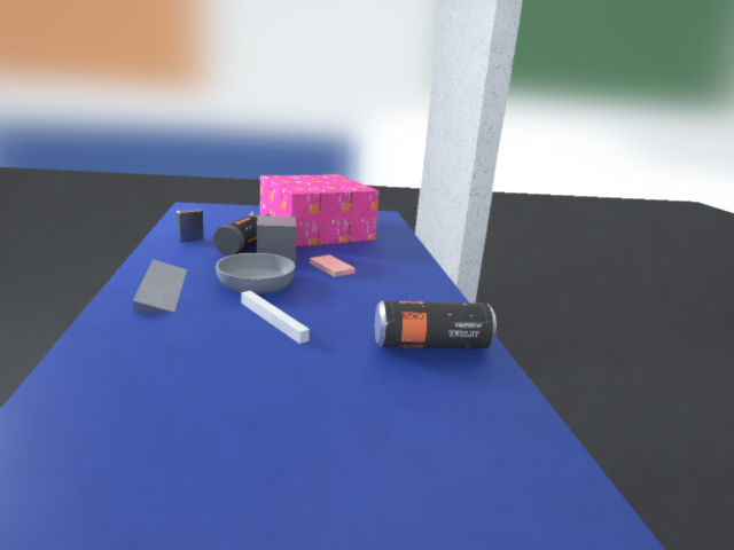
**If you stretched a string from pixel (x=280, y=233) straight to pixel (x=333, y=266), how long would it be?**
Roughly 3.9 inches

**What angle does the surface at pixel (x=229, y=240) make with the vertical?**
Roughly 0°

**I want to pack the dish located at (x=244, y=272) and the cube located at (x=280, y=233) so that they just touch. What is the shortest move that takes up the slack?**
Roughly 1.2 inches

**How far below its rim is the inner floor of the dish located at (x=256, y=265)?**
Roughly 0.9 inches

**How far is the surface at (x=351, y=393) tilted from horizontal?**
Roughly 0°

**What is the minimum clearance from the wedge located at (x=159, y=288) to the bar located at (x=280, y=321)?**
Roughly 3.2 inches

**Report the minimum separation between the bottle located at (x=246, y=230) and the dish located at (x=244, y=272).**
Roughly 2.2 inches

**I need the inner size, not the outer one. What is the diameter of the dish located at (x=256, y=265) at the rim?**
Roughly 4.2 inches

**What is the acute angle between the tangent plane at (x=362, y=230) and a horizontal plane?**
Roughly 90°

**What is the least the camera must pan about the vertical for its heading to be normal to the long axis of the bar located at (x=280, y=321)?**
Roughly 49°

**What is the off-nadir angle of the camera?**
Roughly 70°

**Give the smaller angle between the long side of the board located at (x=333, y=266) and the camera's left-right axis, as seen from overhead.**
Roughly 53°

